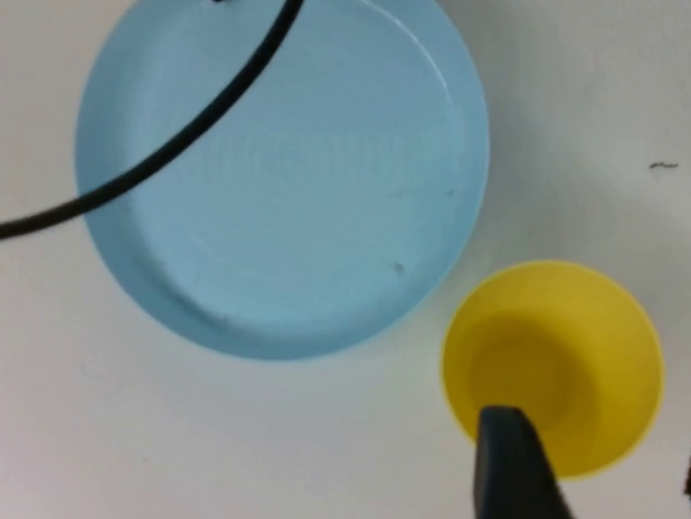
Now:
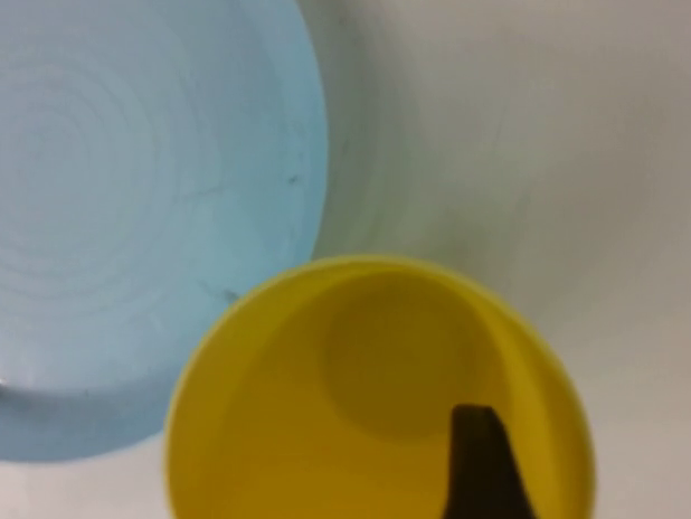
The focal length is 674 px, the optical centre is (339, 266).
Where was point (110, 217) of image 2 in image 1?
[344, 261]
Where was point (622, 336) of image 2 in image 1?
[666, 385]
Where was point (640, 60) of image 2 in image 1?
[683, 226]
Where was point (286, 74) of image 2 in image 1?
[472, 197]
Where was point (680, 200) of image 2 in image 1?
out of view
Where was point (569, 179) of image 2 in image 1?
[638, 285]
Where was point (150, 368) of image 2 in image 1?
[350, 360]
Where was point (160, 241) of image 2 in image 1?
[373, 280]
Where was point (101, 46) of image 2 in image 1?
[363, 164]
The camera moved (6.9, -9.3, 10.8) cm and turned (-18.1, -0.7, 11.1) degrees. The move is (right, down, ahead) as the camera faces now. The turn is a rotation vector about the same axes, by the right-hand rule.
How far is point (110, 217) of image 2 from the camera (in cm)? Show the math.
Match in image 1: (344, 261)
Lens distortion: small
Without the rotation = (344, 261) rotated by (18.1, 0.7, -11.1) degrees = (330, 40)
Disparity in x = 330 - 110 = 220 px
Pixels from centre = 330 - 339 = -9 px
Depth = (focal length * move right - pixels from centre * move ahead) / disparity = (674 * 6.9 - (-9) * 10.8) / 220 = (4650.6 - (-97.2)) / 220 = 4747.8 / 220 = 21.6 cm
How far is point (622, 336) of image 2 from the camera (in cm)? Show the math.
Match in image 1: (666, 385)
Lens distortion: small
Without the rotation = (666, 385) rotated by (18.1, 0.7, -11.1) degrees = (676, 104)
Disparity in y = 104 - 336 = -232 px
Pixels from centre = 104 - 266 = -162 px
Depth = (focal length * move down - pixels from centre * move ahead) / disparity = (674 * (-9.3) - (-162) * 10.8) / (-232) = (-6268.2 - (-1749.6)) / (-232) = -4518.6 / (-232) = 19.5 cm
